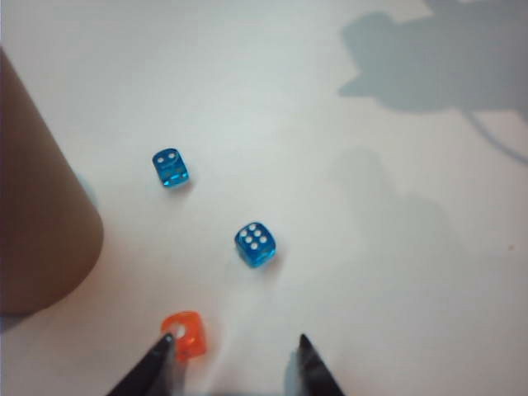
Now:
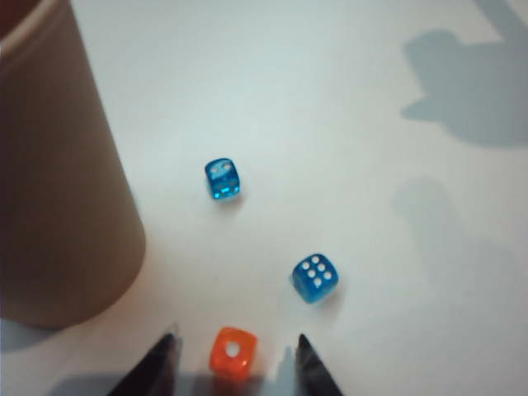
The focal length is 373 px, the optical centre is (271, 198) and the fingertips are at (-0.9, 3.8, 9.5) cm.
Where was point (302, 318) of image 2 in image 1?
[247, 282]
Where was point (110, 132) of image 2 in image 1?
[49, 132]
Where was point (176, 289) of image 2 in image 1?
[132, 271]
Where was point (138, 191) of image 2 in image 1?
[95, 188]
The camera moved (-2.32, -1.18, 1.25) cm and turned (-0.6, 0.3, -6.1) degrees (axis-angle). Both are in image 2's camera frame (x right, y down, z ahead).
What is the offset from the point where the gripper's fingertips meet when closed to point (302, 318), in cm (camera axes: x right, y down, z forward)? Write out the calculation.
Same point in image 1: (247, 282)
Lens distortion: small
With the camera's turn undone = (247, 282) rotated by (0.6, -0.3, 6.1) degrees = (237, 275)
Disparity in x = 237 - 302 = -65 px
Pixels from centre = 237 - 271 = -34 px
Depth = (focal length * move right - pixels from centre * move ahead) / disparity = (373 * (-2.32) - (-34) * 1.25) / (-65) = (-865.36 - (-42.5)) / (-65) = -822.86 / (-65) = 12.7 cm
Right of the camera = (x - centre x) * depth / focal length = (302 - 271) * 12.7 / 373 = 1.1 cm
Down from the camera = (y - centre y) * depth / focal length = (318 - 198) * 12.7 / 373 = 4.1 cm
From the fingertips = (right, down, depth) - fingertips = (1.1, 4.1, 12.7) - (-0.9, 3.8, 9.5) = (2.0, 0.3, 3.2) cm
Between the fingers? no
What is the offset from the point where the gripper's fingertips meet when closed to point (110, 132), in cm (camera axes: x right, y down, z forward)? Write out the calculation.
Same point in image 1: (49, 132)
Lens distortion: small
With the camera's turn undone = (49, 132) rotated by (0.6, -0.3, 6.1) degrees = (54, 104)
Disparity in x = 54 - 110 = -56 px
Pixels from centre = 54 - 271 = -217 px
Depth = (focal length * move right - pixels from centre * move ahead) / disparity = (373 * (-2.32) - (-217) * 1.25) / (-56) = (-865.36 - (-271.25)) / (-56) = -594.11 / (-56) = 10.6 cm
Right of the camera = (x - centre x) * depth / focal length = (110 - 271) * 10.6 / 373 = -4.6 cm
Down from the camera = (y - centre y) * depth / focal length = (132 - 198) * 10.6 / 373 = -1.9 cm
From the fingertips = (right, down, depth) - fingertips = (-4.6, -1.9, 10.6) - (-0.9, 3.8, 9.5) = (-3.7, -5.7, 1.1) cm
Between the fingers? no
